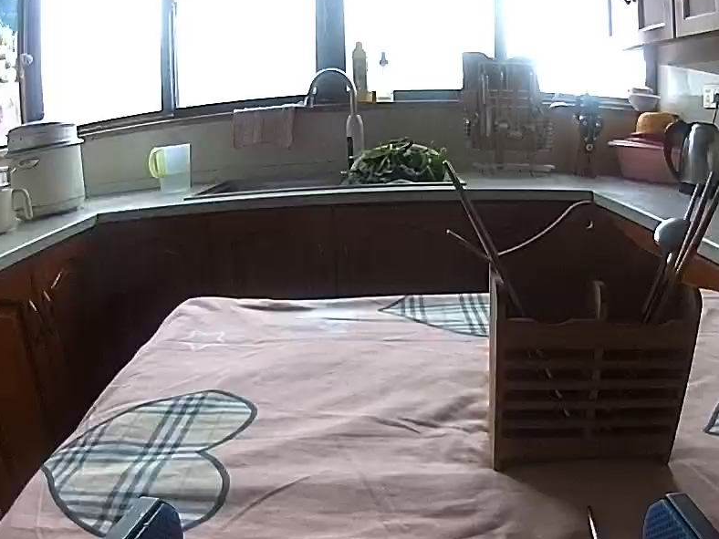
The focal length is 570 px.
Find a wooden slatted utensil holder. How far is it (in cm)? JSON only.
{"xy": [578, 387], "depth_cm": 38.2}
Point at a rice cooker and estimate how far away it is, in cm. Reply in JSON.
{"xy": [46, 160], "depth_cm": 142.3}
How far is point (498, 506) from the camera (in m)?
0.36
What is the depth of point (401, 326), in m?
0.68
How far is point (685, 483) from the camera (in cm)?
37.2
